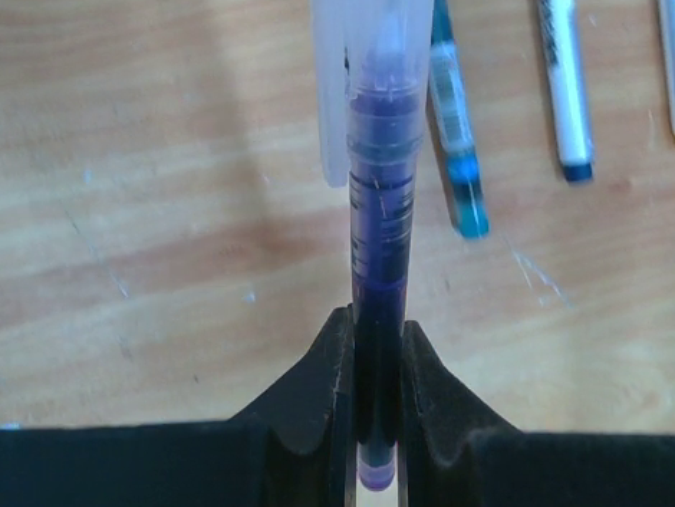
[request] Pixel (x=445, y=242) is it farther from camera than pixel (x=438, y=422)?
Options: Yes | No
[reply] Yes
[request] Please give distance of pixel (x=65, y=313) from pixel (x=121, y=102).
Options: 6 cm | 3 cm
[reply] 6 cm
[request] Is pixel (x=72, y=336) more than 30 cm from where the picture was taken?
Options: No | Yes
[reply] No
